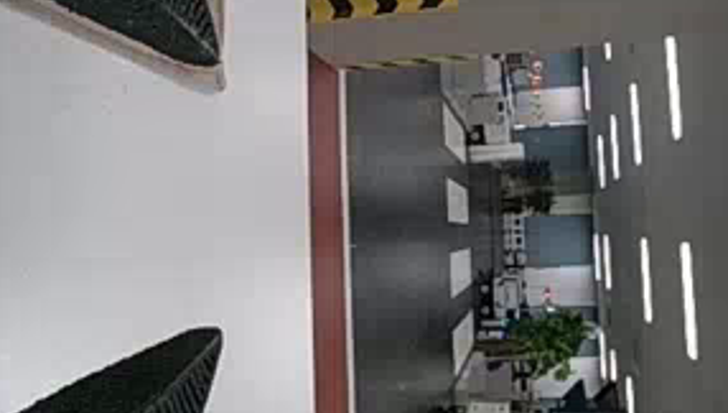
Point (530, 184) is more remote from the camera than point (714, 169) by 4.73 m.
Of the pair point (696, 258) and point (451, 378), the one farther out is point (451, 378).
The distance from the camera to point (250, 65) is 0.55 m.
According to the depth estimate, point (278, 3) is 0.61 m from the camera.
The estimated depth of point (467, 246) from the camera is 8.18 m.
